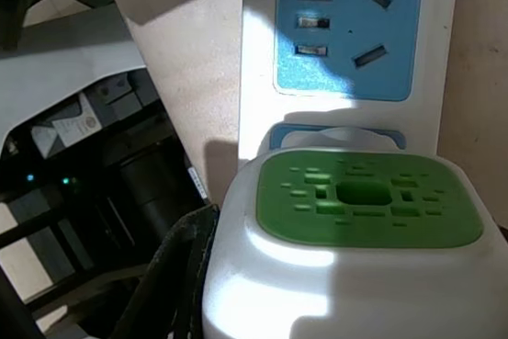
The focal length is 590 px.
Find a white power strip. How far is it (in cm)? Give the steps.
Pixel: (286, 107)
Endpoints: (241, 40), (448, 45)
Size in pixels = sqrt((448 - 241)^2 + (45 - 40)^2) = 207 px
True size: about 5.4 cm
Distance from the camera = focal length * true size / size in pixels = 590 * 5.4 / 207 = 15.4 cm
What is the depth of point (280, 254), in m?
0.09
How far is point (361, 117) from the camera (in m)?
0.16
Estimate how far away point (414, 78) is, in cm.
15.6
